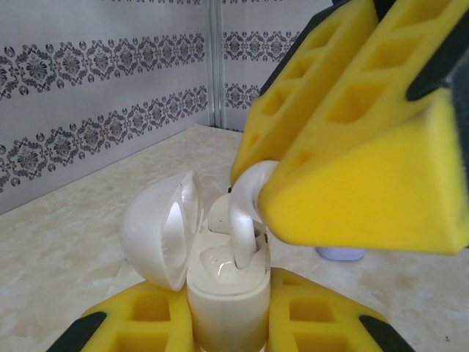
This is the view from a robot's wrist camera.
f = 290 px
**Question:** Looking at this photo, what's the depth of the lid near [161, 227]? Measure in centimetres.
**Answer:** 6.5 cm

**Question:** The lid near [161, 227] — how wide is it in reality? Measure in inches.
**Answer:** 0.8 in

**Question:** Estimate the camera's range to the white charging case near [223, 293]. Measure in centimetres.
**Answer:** 6.2 cm

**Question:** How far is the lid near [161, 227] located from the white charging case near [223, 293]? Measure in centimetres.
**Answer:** 2.0 cm

